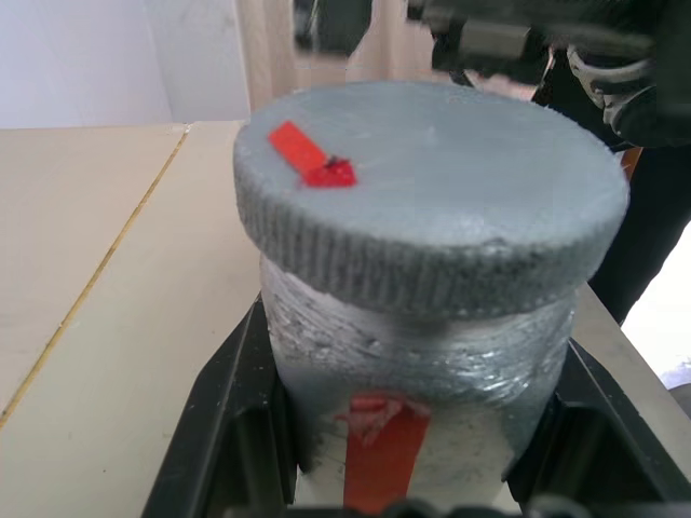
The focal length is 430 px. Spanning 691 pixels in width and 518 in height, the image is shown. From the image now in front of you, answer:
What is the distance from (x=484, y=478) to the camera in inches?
2.54

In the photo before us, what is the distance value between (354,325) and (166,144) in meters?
0.54

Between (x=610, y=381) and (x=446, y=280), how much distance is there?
38mm

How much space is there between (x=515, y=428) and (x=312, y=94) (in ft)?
0.20

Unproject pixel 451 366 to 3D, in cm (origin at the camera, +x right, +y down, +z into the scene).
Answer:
(1.3, 1.3, 5.2)

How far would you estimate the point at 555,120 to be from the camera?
0.211ft

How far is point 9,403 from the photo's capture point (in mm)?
234

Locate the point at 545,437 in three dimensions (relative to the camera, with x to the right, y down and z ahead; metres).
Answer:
(0.030, 0.027, 0.064)

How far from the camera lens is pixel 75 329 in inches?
10.93

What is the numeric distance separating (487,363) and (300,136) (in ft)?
0.13

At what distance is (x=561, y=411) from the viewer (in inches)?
2.40

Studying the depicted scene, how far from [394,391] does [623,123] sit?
329 millimetres

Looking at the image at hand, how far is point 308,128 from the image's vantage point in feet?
0.20

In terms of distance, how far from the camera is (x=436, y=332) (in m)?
0.05

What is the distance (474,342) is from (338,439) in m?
0.03

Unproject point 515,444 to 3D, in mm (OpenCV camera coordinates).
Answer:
(25, 27, 63)

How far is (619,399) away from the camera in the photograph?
62 mm

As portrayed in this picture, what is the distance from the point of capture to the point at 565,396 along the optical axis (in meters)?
0.06
